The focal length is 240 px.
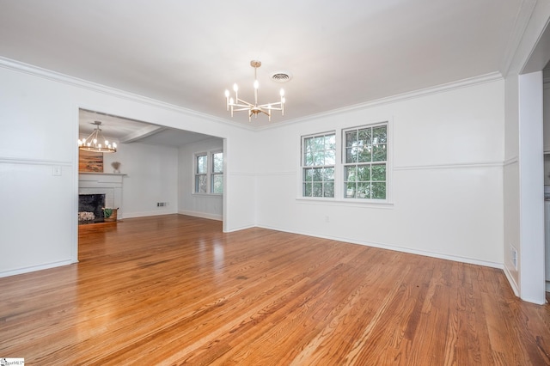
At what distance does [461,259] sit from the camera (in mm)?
3293

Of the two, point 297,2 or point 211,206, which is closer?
point 297,2

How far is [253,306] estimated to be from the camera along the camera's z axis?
2.11m

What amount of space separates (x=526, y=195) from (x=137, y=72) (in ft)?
15.0

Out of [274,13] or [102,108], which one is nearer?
[274,13]

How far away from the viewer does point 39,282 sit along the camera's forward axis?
2611 mm

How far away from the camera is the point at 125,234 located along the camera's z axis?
520 cm

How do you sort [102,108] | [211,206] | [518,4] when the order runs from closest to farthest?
[518,4]
[102,108]
[211,206]

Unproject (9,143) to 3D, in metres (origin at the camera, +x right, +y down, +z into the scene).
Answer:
(-3.23, -0.48, 2.86)

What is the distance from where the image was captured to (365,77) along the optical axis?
3.23m

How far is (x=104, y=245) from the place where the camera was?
423cm

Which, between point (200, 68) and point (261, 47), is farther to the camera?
point (200, 68)

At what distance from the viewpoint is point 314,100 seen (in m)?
4.11

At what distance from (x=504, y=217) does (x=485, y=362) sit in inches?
92.5

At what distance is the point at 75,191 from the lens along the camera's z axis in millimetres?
3328

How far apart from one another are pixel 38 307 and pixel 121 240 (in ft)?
8.57

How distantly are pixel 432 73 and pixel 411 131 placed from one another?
92 cm

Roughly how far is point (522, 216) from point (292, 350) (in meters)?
2.46

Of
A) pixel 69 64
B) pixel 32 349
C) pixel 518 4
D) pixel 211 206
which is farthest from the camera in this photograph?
pixel 211 206

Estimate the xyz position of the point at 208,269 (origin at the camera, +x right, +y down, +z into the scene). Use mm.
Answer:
(-854, 1108, 3016)

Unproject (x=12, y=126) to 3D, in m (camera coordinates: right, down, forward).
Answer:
(-3.21, -0.69, 2.88)

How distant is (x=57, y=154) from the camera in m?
3.18

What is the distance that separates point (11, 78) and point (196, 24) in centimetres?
260
